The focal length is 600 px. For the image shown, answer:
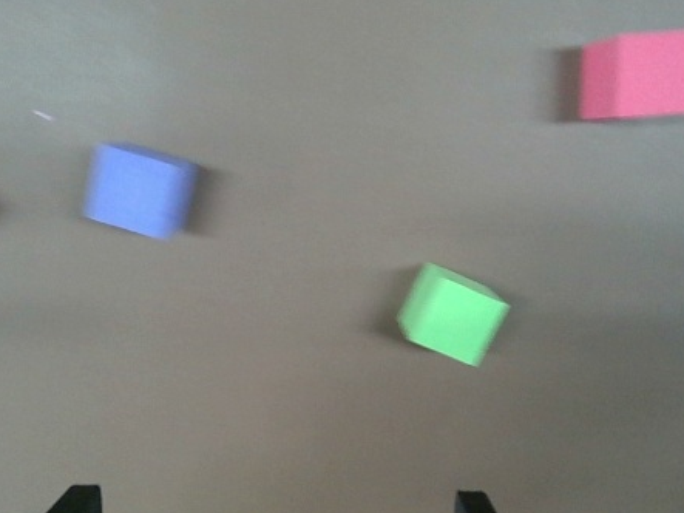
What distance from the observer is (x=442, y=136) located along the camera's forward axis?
0.532 metres

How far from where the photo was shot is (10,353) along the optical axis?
0.545 meters

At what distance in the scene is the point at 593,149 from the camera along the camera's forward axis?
54.2 cm

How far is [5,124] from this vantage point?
506 millimetres

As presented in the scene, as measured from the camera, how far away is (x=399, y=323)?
0.564m

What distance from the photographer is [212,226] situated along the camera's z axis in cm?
53.4

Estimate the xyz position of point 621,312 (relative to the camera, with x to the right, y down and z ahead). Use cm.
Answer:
(26.5, 5.4, 57.5)

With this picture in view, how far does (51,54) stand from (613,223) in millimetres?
513

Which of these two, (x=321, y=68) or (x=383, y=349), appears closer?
(x=321, y=68)

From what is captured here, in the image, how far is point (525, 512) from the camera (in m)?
0.612

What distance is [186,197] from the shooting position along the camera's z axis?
0.527 meters

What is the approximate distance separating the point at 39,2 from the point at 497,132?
399mm

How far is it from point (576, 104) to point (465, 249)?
0.511 feet

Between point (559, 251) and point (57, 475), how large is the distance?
53.2 cm

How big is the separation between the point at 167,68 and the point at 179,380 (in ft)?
0.924

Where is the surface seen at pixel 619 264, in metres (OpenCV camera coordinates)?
(0.258, 0.009, 0.565)

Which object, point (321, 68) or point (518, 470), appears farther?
point (518, 470)

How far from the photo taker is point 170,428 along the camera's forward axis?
569 mm

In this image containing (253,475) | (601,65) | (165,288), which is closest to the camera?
(601,65)

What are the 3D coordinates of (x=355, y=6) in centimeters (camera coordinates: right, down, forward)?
(1.1, -20.5, 50.6)

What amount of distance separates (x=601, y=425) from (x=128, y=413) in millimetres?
468

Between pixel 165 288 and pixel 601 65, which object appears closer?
pixel 601 65

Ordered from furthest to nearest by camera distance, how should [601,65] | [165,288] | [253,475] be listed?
1. [253,475]
2. [165,288]
3. [601,65]
